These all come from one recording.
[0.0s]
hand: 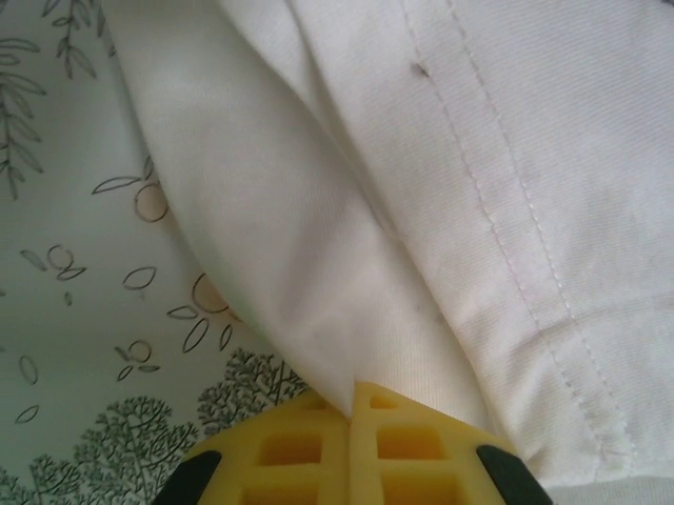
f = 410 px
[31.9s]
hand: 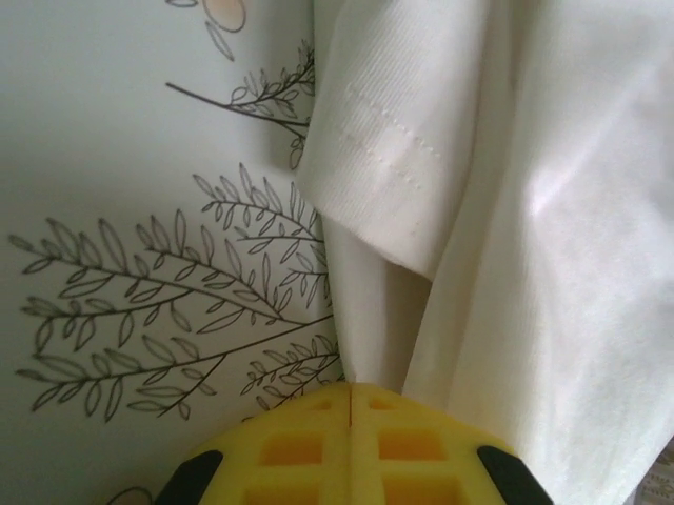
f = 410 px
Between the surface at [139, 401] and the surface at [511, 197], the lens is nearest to the surface at [139, 401].
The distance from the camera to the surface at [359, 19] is eight centimetres.
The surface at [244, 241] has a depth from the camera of eight centimetres.
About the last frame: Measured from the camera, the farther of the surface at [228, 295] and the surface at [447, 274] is the surface at [447, 274].
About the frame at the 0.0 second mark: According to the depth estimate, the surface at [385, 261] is nine centimetres from the camera.
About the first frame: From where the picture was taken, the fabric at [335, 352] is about nine centimetres away.
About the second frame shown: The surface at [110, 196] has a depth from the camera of six centimetres.
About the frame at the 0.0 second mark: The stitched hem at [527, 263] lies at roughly nine centimetres from the camera.
